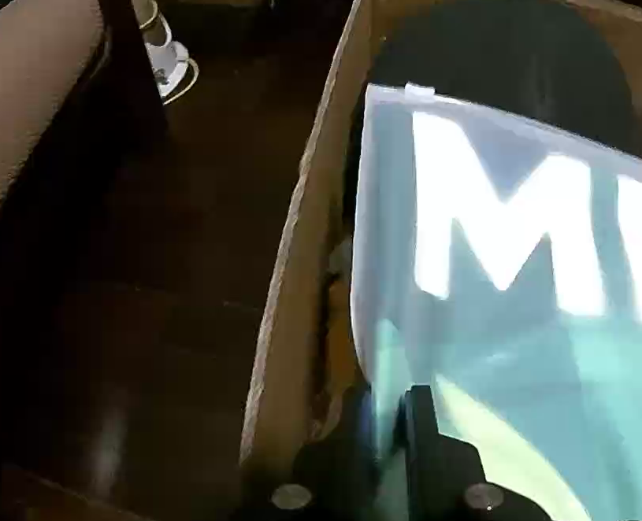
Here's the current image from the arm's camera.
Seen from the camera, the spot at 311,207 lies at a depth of 170mm.
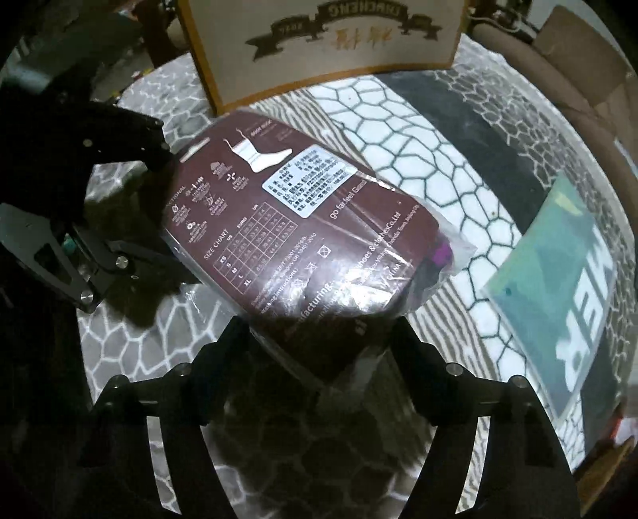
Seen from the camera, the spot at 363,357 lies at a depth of 94mm.
